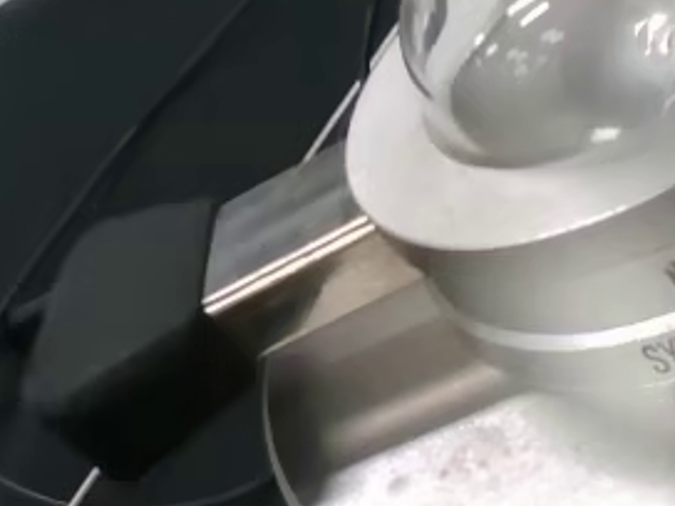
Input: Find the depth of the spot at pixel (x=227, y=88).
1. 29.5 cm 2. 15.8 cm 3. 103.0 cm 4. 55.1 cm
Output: 4
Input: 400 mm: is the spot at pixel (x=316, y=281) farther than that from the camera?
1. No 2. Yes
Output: 1
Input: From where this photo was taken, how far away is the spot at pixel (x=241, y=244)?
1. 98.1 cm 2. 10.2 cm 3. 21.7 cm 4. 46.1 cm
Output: 3
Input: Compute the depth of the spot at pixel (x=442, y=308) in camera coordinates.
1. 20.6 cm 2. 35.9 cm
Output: 1
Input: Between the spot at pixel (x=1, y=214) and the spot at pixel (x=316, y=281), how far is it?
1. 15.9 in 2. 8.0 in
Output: 1
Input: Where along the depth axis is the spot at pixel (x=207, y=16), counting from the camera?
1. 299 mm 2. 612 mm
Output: 2
